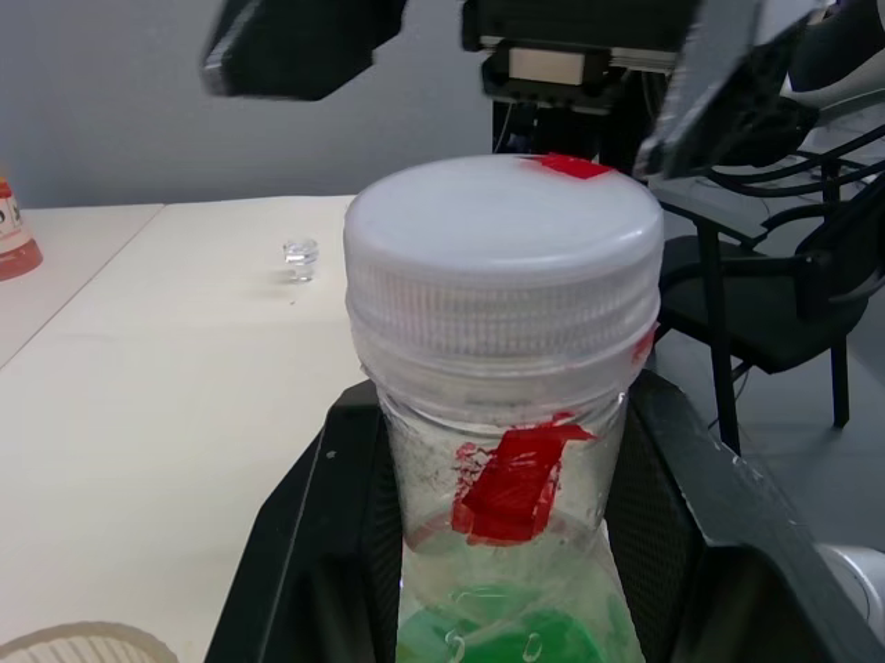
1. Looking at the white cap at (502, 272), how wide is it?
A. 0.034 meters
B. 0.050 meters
A
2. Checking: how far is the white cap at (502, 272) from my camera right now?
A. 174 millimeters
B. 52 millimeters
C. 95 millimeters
B
